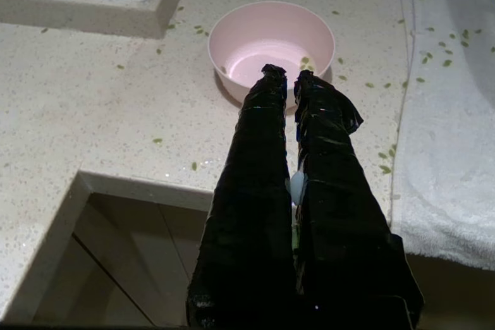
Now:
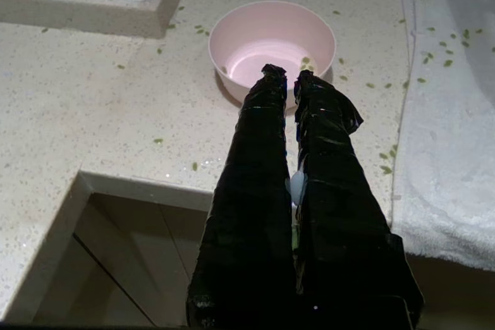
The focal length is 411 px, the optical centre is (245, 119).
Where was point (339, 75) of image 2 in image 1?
[338, 75]
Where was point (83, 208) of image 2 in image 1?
[83, 208]
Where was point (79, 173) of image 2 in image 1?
[79, 173]
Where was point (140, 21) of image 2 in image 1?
[140, 21]
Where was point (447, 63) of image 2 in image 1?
[447, 63]
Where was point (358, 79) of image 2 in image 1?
[357, 79]
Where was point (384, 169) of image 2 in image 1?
[383, 169]
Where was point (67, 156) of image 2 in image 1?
[67, 156]
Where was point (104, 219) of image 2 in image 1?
[104, 219]
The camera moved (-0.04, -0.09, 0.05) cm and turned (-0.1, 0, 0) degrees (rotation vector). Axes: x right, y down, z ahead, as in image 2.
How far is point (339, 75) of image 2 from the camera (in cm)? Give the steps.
Same point in image 1: (338, 75)
Lens distortion: small
Corrected for the turn = (338, 75) rotated by (0.1, 0, 0) degrees = (338, 74)
Disparity in x = 338 - 339 = -1 px, too small to triangulate
Depth ≈ 43.5 cm
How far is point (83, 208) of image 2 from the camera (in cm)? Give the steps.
Same point in image 1: (83, 208)
Lens distortion: small
Corrected for the turn = (83, 208) rotated by (0.1, 0, 0) degrees = (83, 207)
Disparity in y = 207 - 208 = -1 px, too small to triangulate
Depth ≈ 37.9 cm
